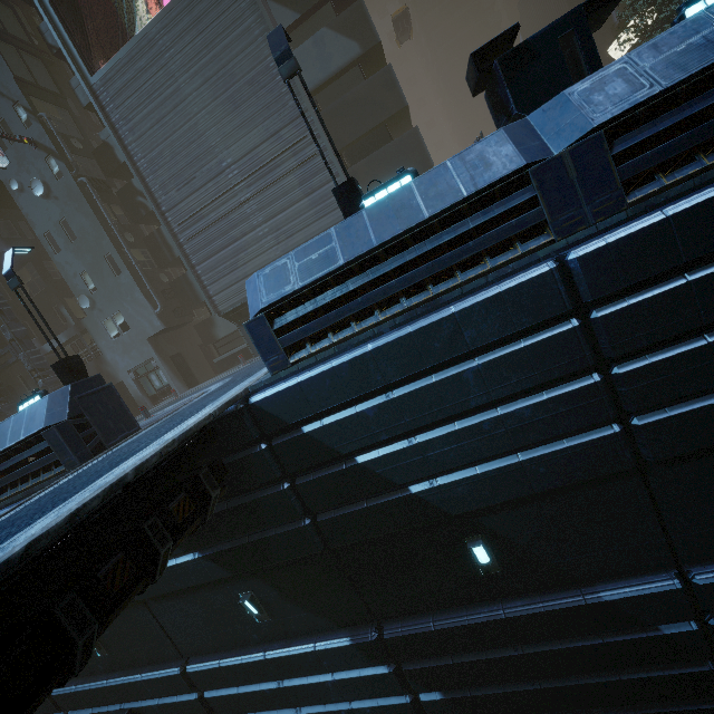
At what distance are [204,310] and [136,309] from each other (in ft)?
22.3

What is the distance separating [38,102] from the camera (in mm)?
20266

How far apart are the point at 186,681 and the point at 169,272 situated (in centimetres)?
2446

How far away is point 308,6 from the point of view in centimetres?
1691

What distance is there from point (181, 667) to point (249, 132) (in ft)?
64.8

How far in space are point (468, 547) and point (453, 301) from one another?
4666 mm

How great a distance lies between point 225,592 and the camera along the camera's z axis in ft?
28.9

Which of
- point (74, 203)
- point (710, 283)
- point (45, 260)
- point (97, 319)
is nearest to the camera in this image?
point (710, 283)

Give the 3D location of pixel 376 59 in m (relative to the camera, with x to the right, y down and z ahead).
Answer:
(0.98, -14.94, 17.94)

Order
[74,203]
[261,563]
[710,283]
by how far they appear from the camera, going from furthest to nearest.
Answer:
[74,203] → [261,563] → [710,283]

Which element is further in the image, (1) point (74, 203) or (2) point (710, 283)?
(1) point (74, 203)

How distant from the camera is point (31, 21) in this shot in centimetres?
2419

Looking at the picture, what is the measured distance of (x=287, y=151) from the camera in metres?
16.0

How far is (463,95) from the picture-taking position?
226ft

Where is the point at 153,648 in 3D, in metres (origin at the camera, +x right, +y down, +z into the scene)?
(-5.73, 8.21, 10.05)

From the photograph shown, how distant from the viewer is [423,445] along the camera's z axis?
6406mm

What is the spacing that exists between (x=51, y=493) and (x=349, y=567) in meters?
5.86

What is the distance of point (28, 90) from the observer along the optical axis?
65.1 ft

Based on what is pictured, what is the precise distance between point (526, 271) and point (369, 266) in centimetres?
254

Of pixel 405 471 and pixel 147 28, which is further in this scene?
pixel 147 28

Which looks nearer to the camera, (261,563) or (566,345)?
(566,345)

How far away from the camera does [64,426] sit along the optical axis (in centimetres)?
898

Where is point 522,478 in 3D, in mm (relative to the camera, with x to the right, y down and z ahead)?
(2871, 2098, 6188)
